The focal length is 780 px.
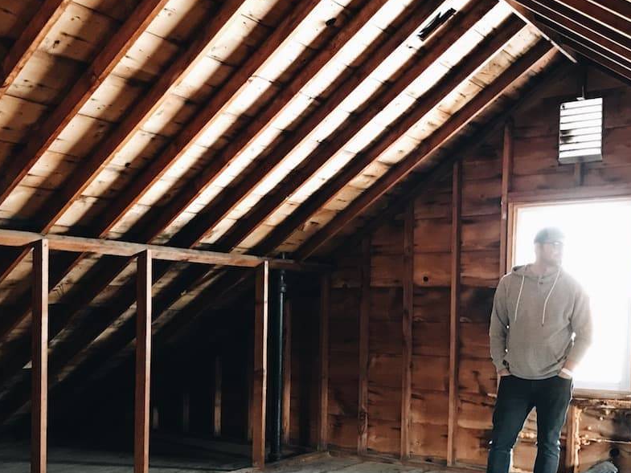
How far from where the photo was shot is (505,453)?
403 cm

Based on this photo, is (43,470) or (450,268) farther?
(450,268)

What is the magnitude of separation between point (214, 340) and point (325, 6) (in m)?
3.67

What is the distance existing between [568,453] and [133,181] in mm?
3233

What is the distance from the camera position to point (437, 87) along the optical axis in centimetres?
462

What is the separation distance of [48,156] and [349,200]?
234 centimetres

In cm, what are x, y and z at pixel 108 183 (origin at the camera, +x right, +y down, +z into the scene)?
(-109, -28, 407)

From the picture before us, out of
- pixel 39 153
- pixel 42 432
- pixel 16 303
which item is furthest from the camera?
pixel 16 303

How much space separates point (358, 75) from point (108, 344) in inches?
119

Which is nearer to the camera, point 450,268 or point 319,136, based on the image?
point 319,136

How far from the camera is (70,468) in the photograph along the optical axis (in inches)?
208

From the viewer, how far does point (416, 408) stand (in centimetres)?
569

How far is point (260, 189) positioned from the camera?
465 cm

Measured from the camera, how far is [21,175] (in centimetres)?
354

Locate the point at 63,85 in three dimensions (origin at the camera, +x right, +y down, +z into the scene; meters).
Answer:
(-1.09, -0.65, 3.29)

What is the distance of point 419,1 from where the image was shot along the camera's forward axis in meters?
3.81

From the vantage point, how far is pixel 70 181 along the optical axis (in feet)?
12.8

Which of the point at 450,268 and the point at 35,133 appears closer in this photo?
the point at 35,133

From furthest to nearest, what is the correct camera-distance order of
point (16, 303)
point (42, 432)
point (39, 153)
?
point (16, 303) → point (42, 432) → point (39, 153)

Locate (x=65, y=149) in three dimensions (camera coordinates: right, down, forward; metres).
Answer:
(-1.19, -0.41, 3.65)

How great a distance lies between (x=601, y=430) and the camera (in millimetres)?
4979

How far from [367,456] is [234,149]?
2.85 meters

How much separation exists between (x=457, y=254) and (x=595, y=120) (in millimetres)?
1277
